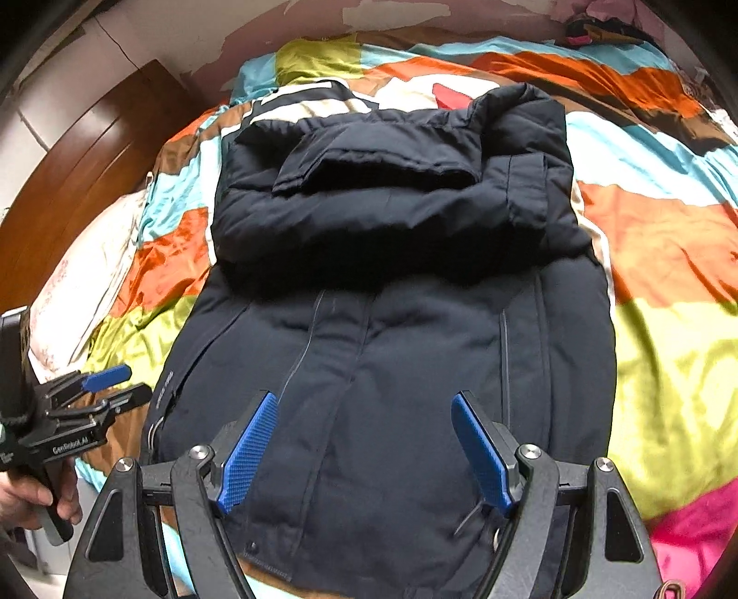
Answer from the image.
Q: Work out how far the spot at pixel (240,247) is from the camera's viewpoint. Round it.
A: The spot at pixel (240,247) sits about 0.33 meters away.
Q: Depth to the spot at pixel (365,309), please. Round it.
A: Looks like 0.27 meters.
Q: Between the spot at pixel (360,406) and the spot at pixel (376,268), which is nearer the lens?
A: The spot at pixel (360,406) is the nearer one.
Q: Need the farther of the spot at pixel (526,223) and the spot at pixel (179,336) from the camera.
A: The spot at pixel (179,336) is the farther one.
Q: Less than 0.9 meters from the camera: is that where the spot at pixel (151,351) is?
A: yes
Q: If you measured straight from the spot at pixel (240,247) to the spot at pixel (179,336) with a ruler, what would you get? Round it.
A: It's about 0.16 meters.
